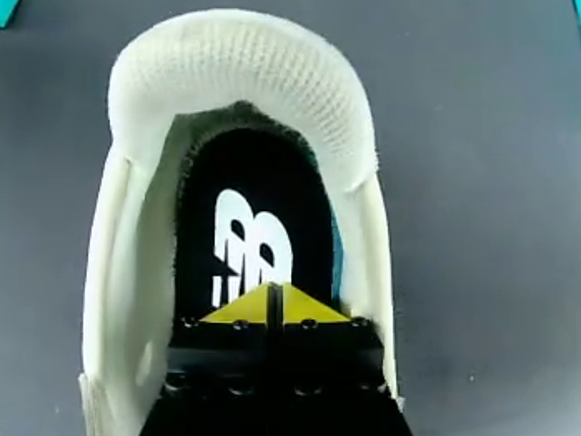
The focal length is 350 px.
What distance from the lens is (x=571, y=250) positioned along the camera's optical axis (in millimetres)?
189

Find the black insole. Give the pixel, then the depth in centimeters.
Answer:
(255, 230), 11.4 centimeters

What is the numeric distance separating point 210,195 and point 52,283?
0.369ft

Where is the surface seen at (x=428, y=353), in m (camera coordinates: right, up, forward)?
(0.076, -0.078, 0.175)

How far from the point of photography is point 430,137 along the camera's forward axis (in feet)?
0.56

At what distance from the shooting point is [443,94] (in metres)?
0.17

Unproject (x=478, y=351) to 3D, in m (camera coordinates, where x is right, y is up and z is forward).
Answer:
(0.112, -0.086, 0.180)

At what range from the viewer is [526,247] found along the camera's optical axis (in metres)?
0.18

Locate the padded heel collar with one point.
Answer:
[237, 77]

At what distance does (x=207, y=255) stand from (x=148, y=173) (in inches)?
1.75

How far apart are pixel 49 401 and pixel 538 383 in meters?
0.32

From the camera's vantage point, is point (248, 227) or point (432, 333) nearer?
point (248, 227)

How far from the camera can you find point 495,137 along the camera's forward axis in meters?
0.18

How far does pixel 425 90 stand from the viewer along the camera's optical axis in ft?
0.55

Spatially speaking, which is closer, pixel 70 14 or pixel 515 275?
pixel 70 14

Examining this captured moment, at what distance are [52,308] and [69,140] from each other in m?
0.09

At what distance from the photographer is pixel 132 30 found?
0.485ft

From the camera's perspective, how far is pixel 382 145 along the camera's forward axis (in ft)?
0.55

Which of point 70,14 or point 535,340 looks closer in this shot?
point 70,14
